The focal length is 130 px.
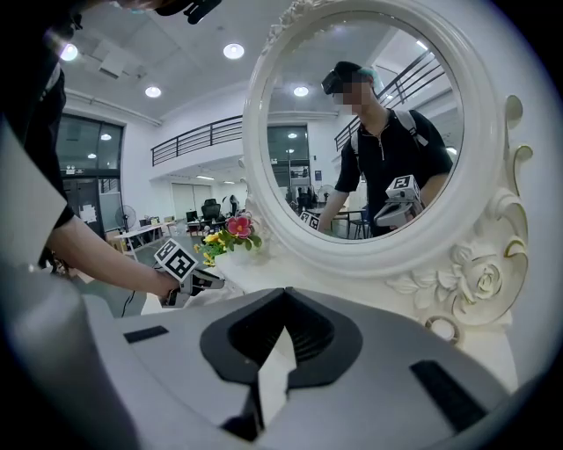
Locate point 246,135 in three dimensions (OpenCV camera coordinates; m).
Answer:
(-0.117, -0.273, 0.359)

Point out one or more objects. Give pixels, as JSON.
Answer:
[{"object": "oval mirror", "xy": [493, 148]}]

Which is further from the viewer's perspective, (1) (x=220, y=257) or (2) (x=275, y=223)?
(1) (x=220, y=257)

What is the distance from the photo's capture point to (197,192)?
509.5cm

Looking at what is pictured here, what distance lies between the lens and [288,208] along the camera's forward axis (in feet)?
1.137

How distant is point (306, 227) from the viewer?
314 millimetres

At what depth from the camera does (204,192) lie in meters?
5.198

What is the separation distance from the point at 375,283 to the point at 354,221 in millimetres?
3496

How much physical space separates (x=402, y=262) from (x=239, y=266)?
38.2 cm

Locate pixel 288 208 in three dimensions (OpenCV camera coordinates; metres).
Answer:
(0.011, -0.041, 0.348)

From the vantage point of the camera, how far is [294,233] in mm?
295

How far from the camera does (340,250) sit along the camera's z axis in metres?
0.225

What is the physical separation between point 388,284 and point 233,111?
198.52 inches

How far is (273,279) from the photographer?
1.024 feet

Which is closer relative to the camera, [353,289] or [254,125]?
[353,289]

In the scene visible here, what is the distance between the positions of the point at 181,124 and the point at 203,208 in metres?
3.509

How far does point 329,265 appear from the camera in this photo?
0.234 meters

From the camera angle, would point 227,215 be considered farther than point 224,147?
No
